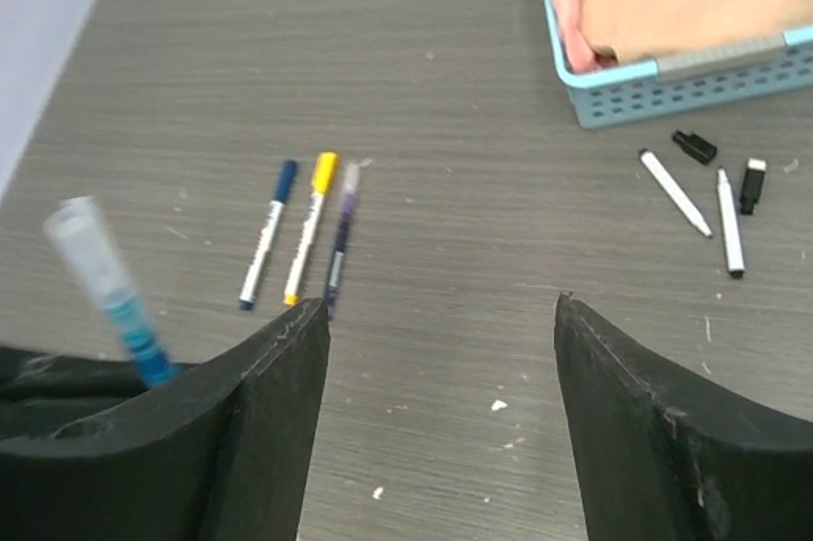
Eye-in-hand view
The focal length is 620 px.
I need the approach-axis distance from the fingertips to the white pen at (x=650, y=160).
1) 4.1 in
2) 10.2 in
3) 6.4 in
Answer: 2) 10.2 in
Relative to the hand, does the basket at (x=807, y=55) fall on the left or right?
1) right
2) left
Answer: 1) right
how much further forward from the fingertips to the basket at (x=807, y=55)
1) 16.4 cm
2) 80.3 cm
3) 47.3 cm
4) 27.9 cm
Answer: 4) 27.9 cm
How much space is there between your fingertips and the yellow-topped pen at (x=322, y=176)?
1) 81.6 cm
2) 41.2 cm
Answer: 2) 41.2 cm
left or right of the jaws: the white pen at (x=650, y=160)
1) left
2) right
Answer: 2) right
